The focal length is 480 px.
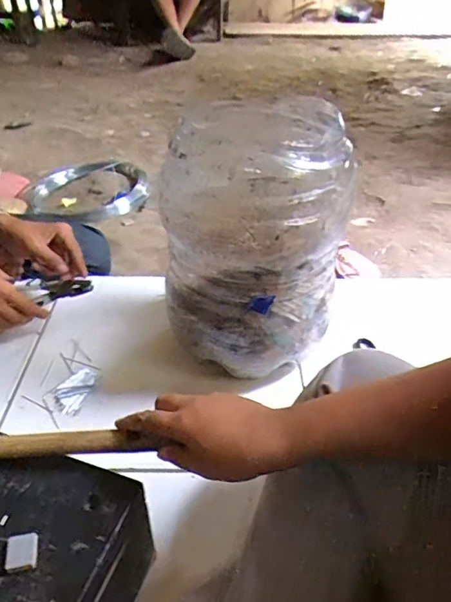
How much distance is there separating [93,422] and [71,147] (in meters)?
1.391

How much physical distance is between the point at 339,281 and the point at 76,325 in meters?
0.480

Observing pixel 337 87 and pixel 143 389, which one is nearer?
pixel 143 389

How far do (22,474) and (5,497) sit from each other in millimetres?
22

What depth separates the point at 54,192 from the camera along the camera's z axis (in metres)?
1.425

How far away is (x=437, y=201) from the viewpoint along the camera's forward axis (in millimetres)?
1325

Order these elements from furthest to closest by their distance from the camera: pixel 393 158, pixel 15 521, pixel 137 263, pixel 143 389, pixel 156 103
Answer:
pixel 156 103 > pixel 393 158 > pixel 137 263 > pixel 143 389 > pixel 15 521

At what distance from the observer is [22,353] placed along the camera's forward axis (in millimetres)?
724

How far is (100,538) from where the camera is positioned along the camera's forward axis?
14.96 inches

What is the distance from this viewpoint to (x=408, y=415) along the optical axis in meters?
0.375

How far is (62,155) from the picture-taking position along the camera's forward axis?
1.772 meters

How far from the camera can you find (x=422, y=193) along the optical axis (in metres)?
1.364

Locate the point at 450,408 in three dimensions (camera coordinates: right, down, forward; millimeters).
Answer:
(170, 82, 365)

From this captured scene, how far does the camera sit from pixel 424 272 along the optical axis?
1096 mm

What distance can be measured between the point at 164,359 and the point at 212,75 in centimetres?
207.8

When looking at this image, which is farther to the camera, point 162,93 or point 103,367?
point 162,93

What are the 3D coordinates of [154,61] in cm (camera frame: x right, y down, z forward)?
(-36.2, -122.7, 246.4)

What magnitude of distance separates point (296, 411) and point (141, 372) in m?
0.363

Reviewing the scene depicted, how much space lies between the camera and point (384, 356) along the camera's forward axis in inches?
19.06

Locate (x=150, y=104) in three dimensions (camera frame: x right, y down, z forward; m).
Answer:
(-0.319, -0.837, 2.044)

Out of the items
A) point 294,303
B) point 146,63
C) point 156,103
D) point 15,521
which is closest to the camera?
point 15,521

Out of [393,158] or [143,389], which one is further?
[393,158]

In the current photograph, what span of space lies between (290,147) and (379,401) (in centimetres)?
26.3
